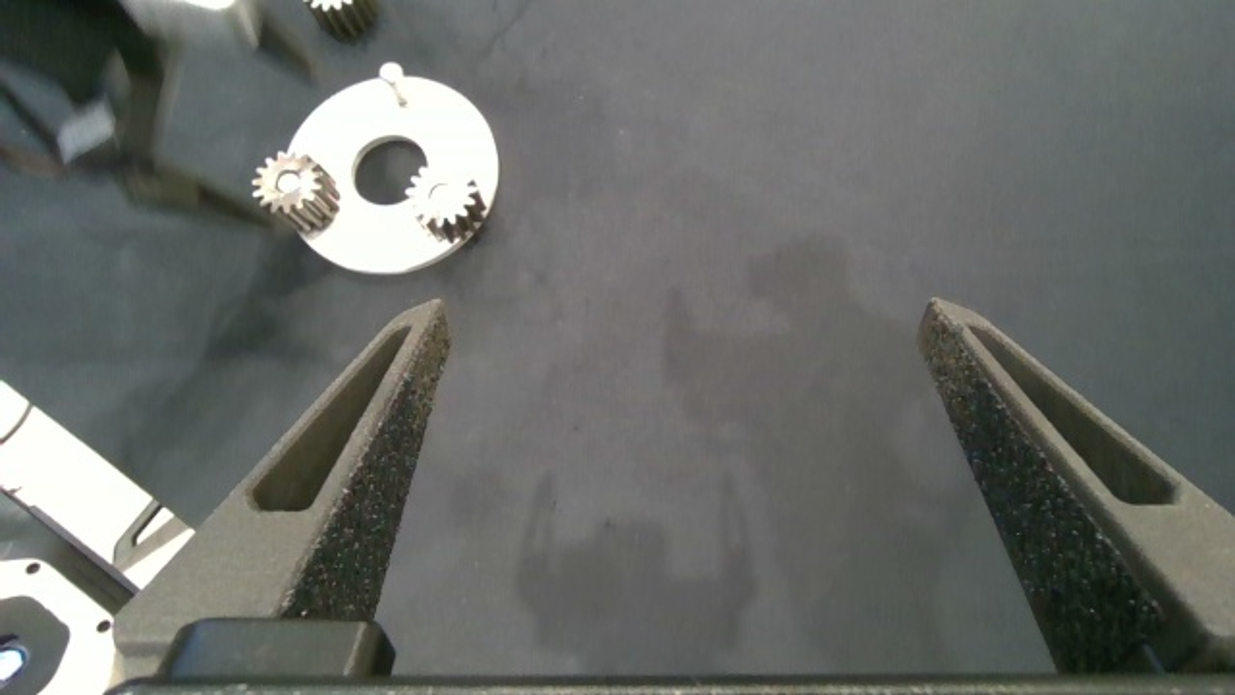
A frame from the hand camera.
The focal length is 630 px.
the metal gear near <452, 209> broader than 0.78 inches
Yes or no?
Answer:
Yes.
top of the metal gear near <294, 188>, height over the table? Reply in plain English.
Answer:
Measured up from the table, the highest point of the metal gear near <294, 188> is at 1.3 inches.
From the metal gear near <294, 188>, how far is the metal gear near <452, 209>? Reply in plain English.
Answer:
The actual distance between the metal gear near <294, 188> and the metal gear near <452, 209> is close to 3.7 inches.
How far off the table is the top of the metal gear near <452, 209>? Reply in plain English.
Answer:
Measured up from the table, the highest point of the metal gear near <452, 209> is at 0.9 inches.
